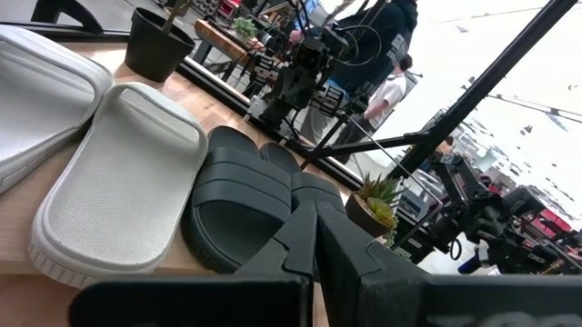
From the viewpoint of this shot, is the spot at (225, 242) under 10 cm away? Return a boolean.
False
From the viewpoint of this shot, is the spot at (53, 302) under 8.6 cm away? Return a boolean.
False
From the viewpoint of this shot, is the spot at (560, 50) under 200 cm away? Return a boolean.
False
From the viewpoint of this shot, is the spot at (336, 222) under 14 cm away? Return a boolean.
True
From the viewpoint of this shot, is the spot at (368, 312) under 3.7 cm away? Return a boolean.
False
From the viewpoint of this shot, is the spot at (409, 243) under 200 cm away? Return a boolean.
True
